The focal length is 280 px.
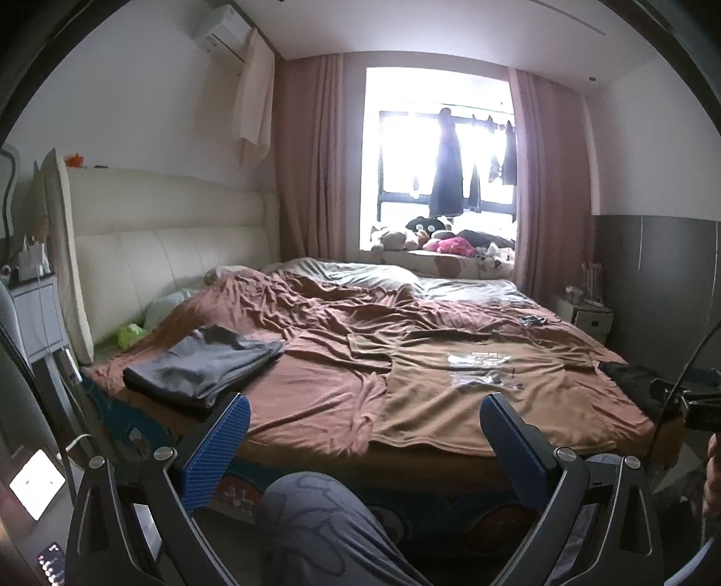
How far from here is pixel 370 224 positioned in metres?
2.254

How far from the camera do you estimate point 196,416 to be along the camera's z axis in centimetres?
40.6

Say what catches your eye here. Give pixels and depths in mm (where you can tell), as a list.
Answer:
- phone screen (35, 482)
- brown T-shirt (443, 409): 506 mm
- folded grey garment (203, 368): 489 mm
- cream headboard (152, 252): 815 mm

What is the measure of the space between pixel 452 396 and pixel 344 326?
512 mm

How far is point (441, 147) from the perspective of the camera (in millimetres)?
1998

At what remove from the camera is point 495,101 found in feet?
5.805

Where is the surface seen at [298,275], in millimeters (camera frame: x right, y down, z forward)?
(-313, -183, 1364)

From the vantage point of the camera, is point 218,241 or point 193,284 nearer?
point 193,284

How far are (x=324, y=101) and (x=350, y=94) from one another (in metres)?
0.246

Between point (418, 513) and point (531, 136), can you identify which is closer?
point (418, 513)

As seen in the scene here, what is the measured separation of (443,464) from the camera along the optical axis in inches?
14.75

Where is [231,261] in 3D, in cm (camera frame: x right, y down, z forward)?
(-69.3, -26.9, 135.2)

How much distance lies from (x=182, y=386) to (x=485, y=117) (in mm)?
2822

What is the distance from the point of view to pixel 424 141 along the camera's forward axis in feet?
6.993

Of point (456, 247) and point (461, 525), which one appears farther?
point (456, 247)

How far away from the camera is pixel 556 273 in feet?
5.731

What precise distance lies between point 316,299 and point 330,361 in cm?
56.6

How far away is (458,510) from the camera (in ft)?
1.205
